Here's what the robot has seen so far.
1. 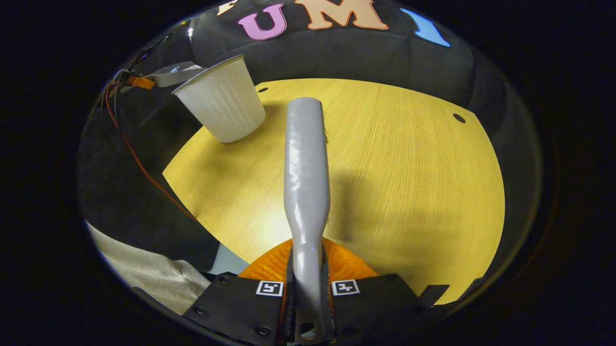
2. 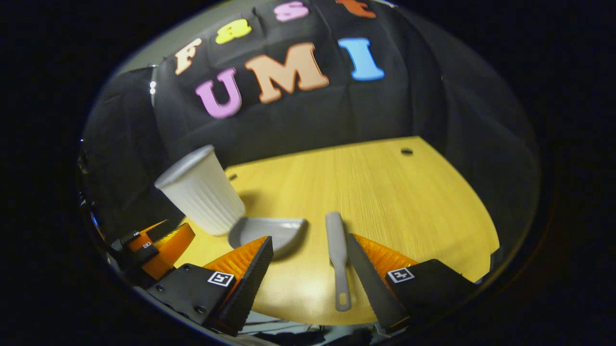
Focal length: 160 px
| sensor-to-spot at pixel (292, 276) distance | 22 cm |
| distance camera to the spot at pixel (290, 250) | 27 cm |
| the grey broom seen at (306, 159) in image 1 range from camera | 11 cm |
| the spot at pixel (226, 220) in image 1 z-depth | 25 cm |
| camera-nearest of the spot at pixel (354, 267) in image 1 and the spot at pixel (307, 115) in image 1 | The spot at pixel (354, 267) in image 1 |
